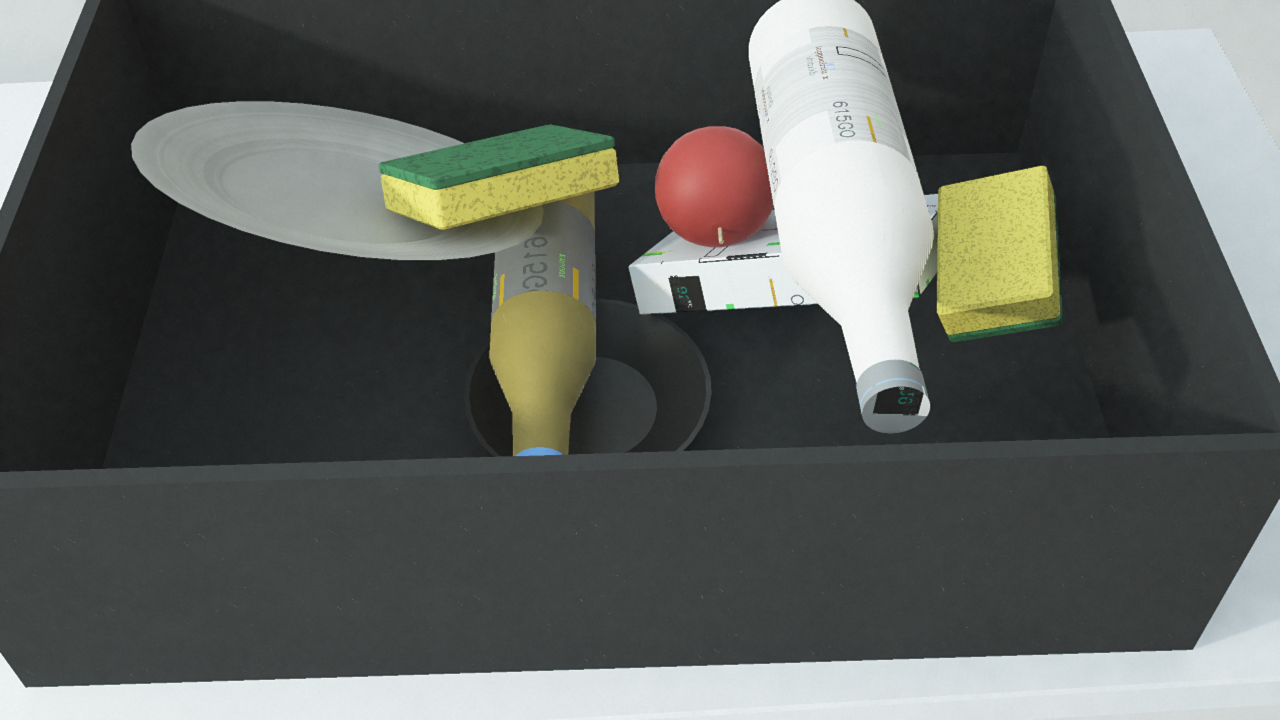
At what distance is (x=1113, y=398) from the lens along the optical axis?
79.1cm

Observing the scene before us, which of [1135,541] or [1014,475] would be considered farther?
[1135,541]

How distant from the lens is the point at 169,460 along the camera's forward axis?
79.7cm

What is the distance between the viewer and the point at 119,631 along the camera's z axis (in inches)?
26.24

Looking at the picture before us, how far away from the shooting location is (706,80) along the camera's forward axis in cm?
91.2

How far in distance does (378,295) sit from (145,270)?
14.8cm

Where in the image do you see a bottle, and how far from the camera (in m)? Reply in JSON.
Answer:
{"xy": [845, 192], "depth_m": 0.665}

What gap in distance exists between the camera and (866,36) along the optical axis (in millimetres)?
778

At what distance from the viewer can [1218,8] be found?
217.7cm

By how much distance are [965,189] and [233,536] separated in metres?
0.432

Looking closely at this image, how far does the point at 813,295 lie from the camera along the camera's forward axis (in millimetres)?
680

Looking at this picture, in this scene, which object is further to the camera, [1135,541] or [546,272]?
[546,272]

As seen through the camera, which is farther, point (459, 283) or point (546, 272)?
point (459, 283)

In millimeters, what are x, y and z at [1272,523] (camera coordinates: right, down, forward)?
(350, 90, 762)

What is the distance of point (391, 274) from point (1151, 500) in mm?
496

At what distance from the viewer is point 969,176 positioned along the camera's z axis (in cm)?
95.1

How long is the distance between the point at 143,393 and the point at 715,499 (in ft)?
1.335

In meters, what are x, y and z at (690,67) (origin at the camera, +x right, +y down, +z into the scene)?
(0.033, -0.192, 0.904)
